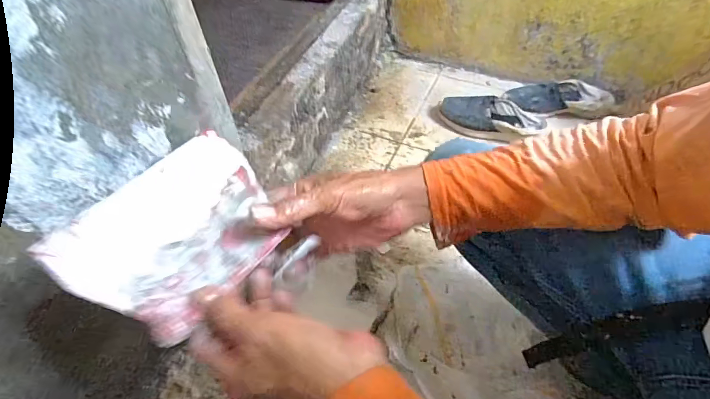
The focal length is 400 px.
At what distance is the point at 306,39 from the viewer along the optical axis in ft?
3.122

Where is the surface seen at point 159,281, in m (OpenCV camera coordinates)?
(-0.156, 0.066, 0.320)

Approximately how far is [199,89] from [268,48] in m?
0.460

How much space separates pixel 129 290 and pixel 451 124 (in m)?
0.808

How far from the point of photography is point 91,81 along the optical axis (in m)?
0.399

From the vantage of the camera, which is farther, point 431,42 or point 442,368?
point 431,42

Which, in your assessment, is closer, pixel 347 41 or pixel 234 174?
pixel 234 174

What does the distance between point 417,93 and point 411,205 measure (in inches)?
30.96

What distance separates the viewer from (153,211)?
1.112 ft

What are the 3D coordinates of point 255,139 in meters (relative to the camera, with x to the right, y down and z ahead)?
(-0.176, -0.107, 0.710)

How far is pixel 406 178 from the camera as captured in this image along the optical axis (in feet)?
1.231

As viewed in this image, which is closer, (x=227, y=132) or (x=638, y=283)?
(x=638, y=283)

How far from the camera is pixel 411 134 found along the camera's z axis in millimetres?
987

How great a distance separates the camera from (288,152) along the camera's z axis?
800 mm

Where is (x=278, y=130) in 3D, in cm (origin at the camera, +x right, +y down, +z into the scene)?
(-14.3, -12.9, 74.7)

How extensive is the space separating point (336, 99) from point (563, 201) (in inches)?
25.85

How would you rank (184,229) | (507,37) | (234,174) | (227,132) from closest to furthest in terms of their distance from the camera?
(184,229) < (234,174) < (227,132) < (507,37)

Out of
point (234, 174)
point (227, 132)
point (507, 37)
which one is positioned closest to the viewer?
point (234, 174)

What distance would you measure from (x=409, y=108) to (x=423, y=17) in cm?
25.2

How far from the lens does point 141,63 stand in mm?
443

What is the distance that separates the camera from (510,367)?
2.053ft

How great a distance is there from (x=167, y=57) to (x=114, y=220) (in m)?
0.235

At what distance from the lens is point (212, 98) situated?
0.559m
